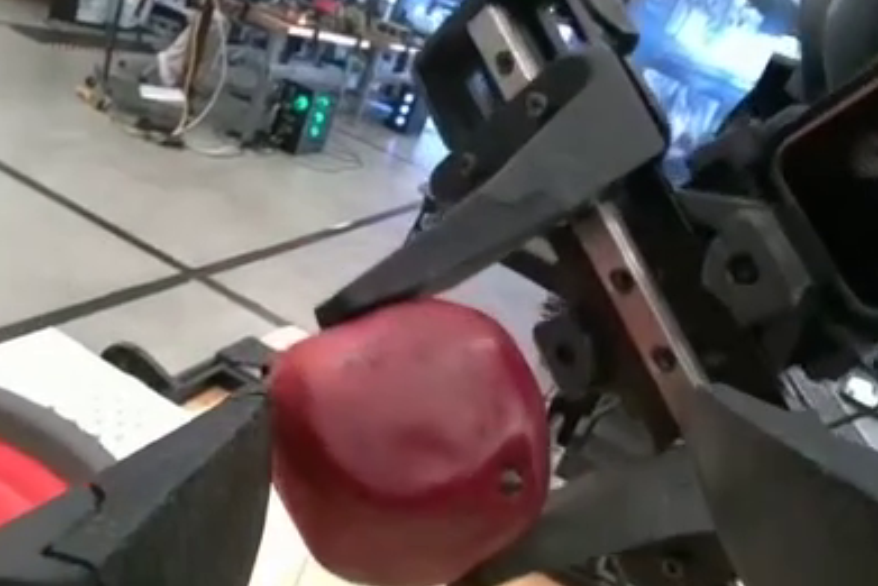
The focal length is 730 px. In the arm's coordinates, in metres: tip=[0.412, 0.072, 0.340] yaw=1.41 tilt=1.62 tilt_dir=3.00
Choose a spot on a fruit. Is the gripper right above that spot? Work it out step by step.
Fruit: at (407, 443)
Where the gripper would land: (479, 409)
Gap right in the picture ≈ -0.010 m
Gap up in the picture ≈ -0.008 m
Picture right, in the arm's axes = (cos(yaw), sin(yaw)) = (cos(1.41), sin(1.41)) = (0.160, 0.987)
Picture up, in the arm's axes = (-sin(yaw), cos(yaw)) = (-0.987, 0.160)
Move = gap right × picture right + gap up × picture up = -0.010 × (0.160, 0.987) + (-0.008) × (-0.987, 0.160) = (0.006, -0.011) m
New position = tip + move = (0.412, 0.072) + (0.006, -0.011) = (0.418, 0.061) m
Distance to move = √(0.006² + (-0.011)²) = 0.013 m
Lined up (within 0.02 m)? 0.013 < 0.02, so yes
